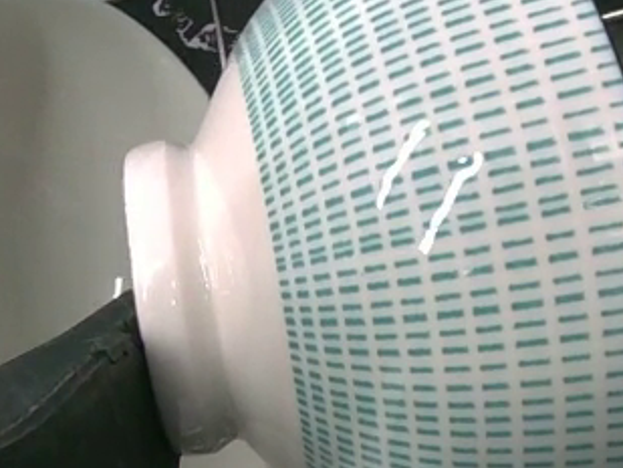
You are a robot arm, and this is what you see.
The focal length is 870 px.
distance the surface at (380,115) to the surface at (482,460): 4.0 cm.
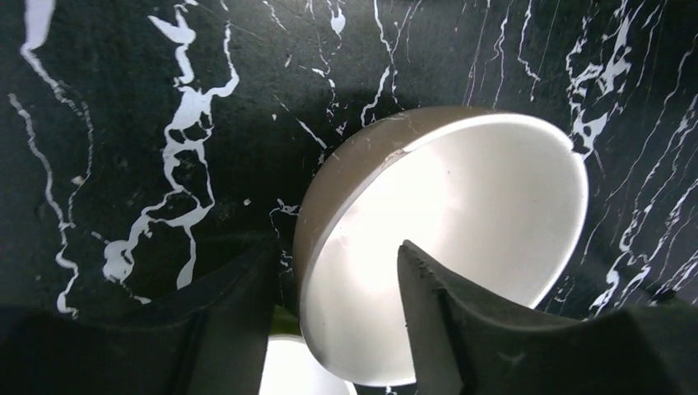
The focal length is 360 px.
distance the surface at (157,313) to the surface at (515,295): 14.6 cm.
